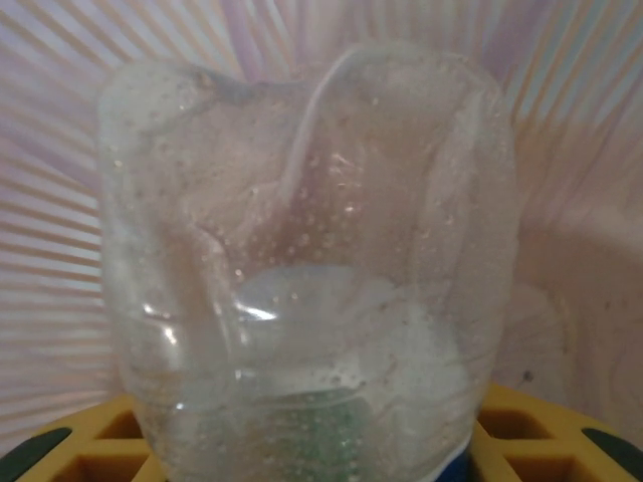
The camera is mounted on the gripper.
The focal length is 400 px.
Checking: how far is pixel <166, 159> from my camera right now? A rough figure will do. 134 millimeters, roughly.
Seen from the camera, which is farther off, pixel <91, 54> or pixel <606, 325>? Pixel <606, 325>, by depth.
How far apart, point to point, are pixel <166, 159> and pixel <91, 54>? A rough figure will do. I'd say 44 millimeters.
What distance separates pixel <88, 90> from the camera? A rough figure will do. That's 138 millimeters.
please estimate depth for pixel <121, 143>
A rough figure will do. Close to 135 millimeters.
